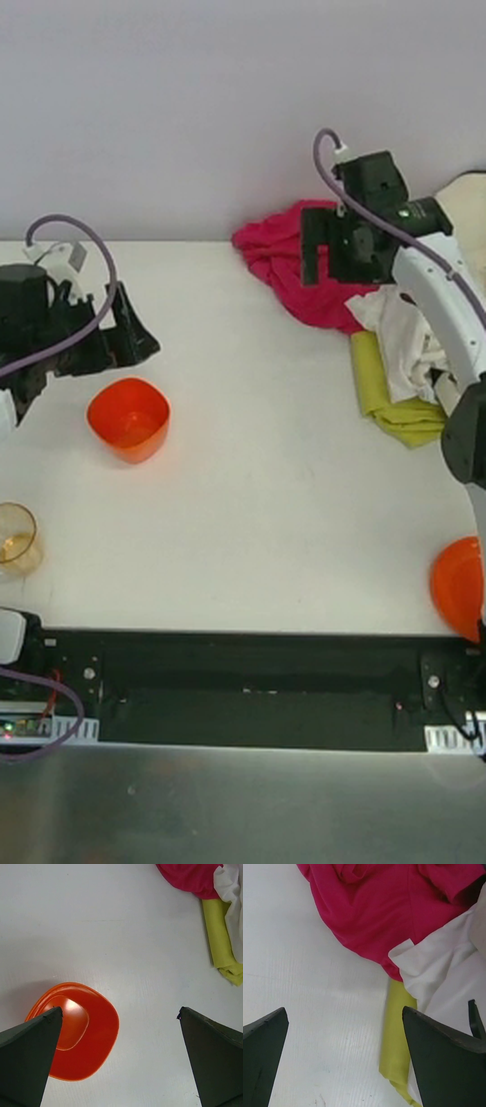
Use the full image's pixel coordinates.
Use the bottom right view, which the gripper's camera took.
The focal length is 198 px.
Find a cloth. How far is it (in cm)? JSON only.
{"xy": [398, 1031], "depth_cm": 28.6}
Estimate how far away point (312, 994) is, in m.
0.319
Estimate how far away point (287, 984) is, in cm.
32.2
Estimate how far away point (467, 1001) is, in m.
0.186
